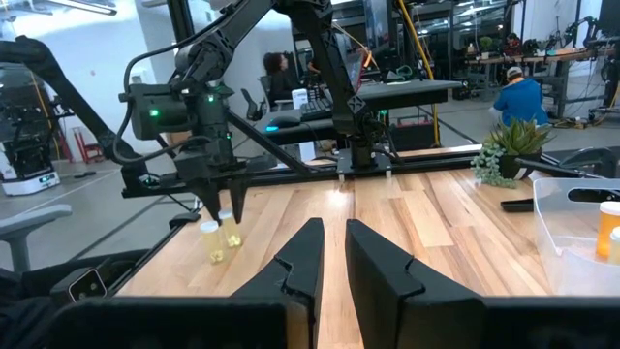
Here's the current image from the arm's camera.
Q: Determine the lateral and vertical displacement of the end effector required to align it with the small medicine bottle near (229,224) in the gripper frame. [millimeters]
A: 138 millimeters to the left, 194 millimeters down
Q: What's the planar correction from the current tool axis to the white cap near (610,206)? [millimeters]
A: 321 millimeters to the right, 96 millimeters down
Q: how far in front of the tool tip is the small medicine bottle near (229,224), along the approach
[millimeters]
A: 350 millimeters
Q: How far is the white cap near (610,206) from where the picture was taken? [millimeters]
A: 342 millimeters
